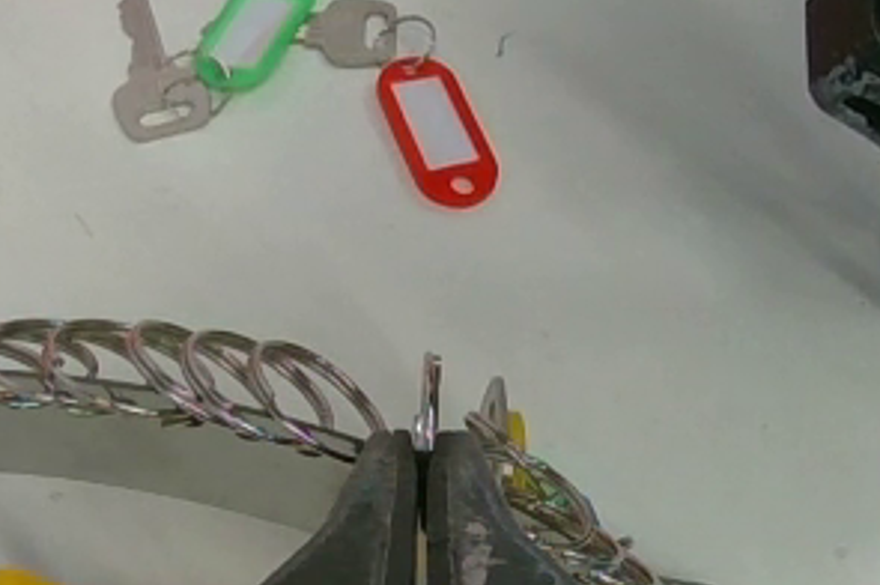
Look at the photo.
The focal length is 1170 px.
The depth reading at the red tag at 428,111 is 30.3 cm.
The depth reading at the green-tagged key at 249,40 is 31.2 cm.
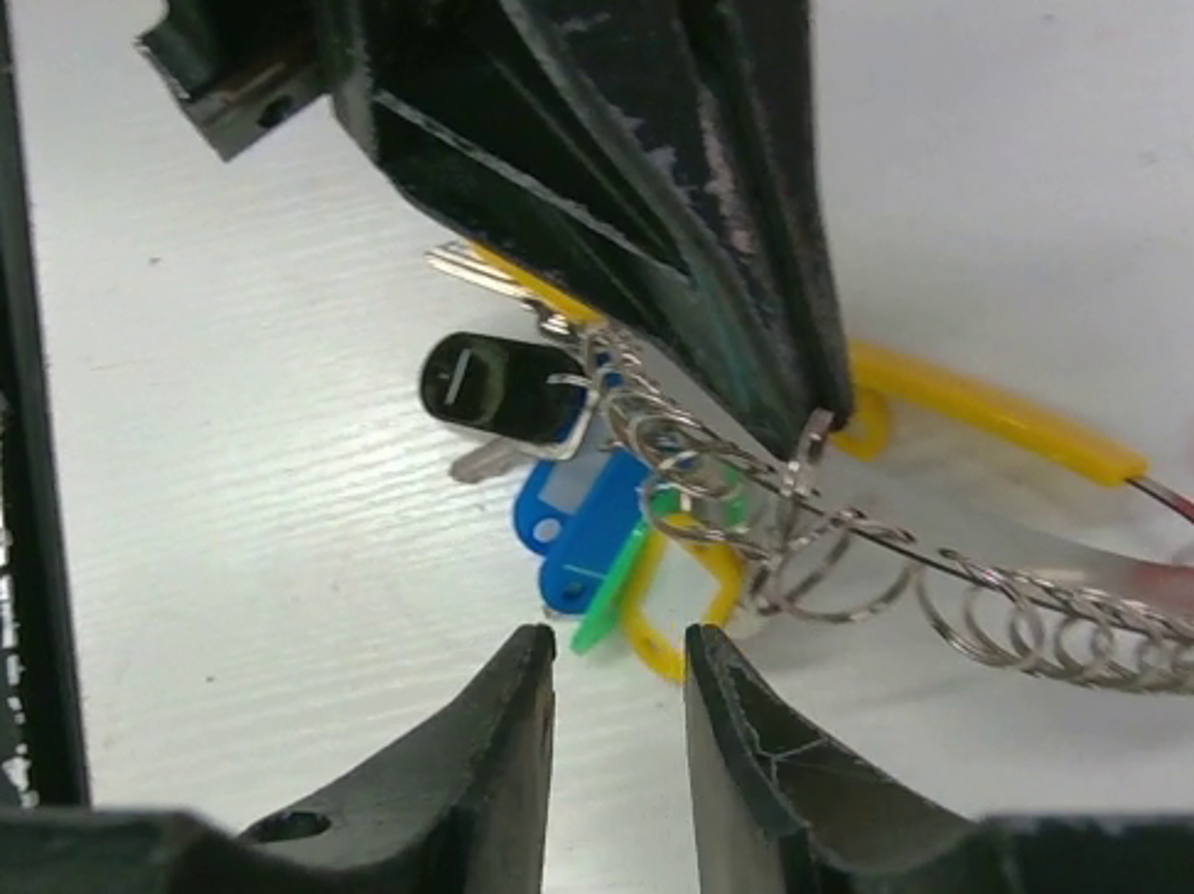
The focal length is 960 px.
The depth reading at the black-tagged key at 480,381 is 22.5 cm.
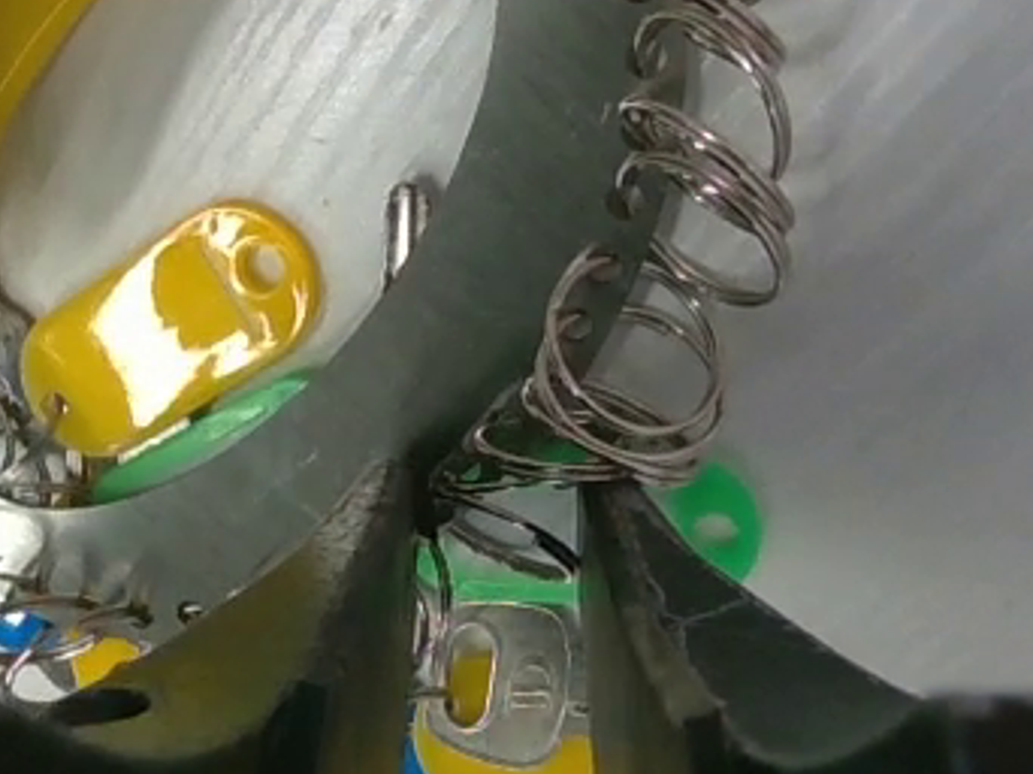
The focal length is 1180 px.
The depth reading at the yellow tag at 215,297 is 15.6 cm.
